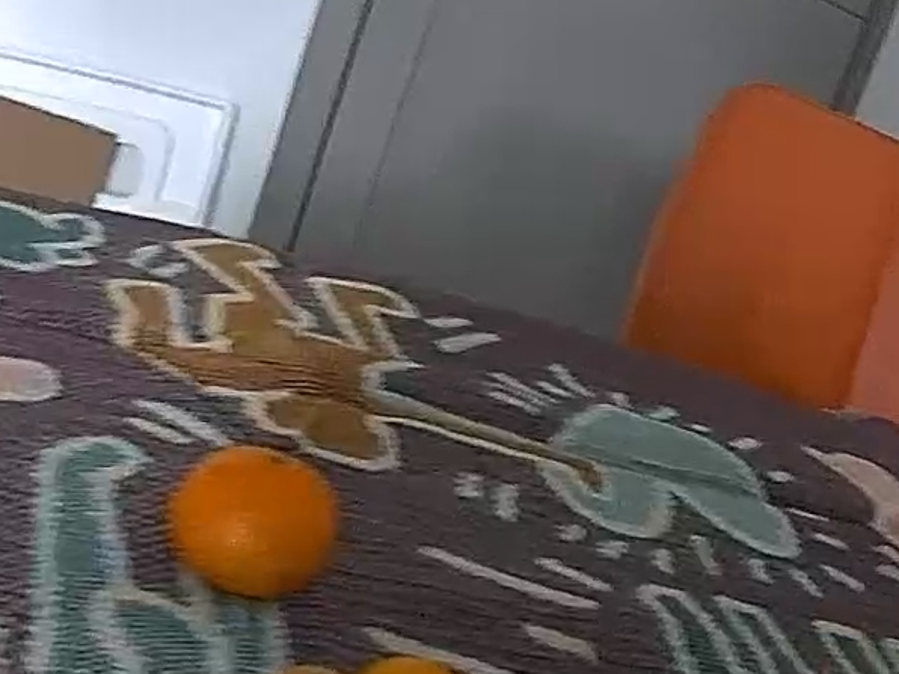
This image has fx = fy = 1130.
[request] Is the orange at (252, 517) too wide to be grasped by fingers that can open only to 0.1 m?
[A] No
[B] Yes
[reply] A
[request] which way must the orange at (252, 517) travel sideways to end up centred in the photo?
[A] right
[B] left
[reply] A
